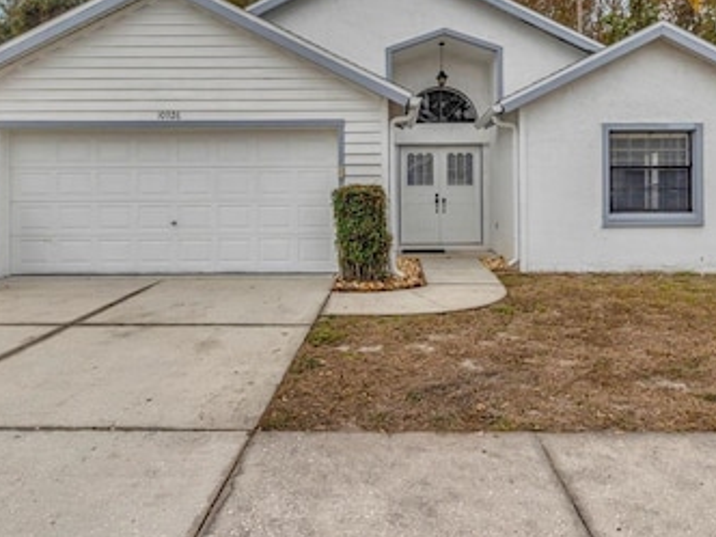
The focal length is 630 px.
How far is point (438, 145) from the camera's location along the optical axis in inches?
508

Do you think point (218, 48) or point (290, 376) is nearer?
point (290, 376)

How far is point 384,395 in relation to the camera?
4.58 m

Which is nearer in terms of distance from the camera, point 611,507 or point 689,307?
point 611,507

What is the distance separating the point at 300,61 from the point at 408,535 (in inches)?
305

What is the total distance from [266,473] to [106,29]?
8099mm

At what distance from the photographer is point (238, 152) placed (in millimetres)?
9695

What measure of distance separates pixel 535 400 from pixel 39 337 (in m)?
4.67

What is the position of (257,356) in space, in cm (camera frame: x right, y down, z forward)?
(-83, 73, 556)

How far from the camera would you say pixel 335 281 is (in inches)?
360

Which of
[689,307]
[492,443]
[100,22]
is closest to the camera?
[492,443]

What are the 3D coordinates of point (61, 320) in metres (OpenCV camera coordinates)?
(-3.12, 0.51, 7.05)

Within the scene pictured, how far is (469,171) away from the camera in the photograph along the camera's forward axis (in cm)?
1294

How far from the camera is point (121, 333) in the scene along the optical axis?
21.2 ft

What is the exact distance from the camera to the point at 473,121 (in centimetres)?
1308

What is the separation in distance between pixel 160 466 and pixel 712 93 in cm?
960

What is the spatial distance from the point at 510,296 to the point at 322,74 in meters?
4.27

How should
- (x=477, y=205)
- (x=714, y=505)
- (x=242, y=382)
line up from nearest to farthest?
(x=714, y=505) → (x=242, y=382) → (x=477, y=205)

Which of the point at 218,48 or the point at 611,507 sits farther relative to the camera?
the point at 218,48

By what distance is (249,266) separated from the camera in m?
9.87

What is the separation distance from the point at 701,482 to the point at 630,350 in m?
2.50

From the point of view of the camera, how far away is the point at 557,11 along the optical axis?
87.1 feet

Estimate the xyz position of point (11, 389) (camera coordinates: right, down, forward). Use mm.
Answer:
(-2472, 839, 4866)
